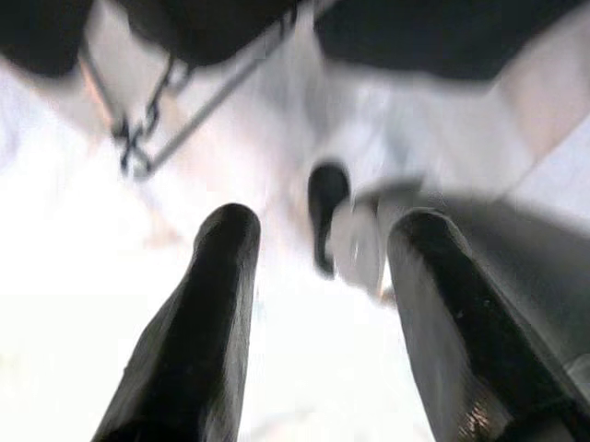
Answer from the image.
[INFO] pixel (295, 67) camera range (m): 0.538
[INFO] measured depth of pixel (24, 204) (m): 0.559
[INFO] pixel (88, 262) depth (m): 0.580
[INFO] pixel (26, 243) depth value (m): 0.570
[INFO] pixel (259, 343) depth from viewpoint (m): 0.618
[INFO] estimated 3D distance, pixel (299, 394) to pixel (230, 148) (m): 0.427
[INFO] Euclidean distance pixel (24, 204) to pixel (26, 243) (m): 0.061
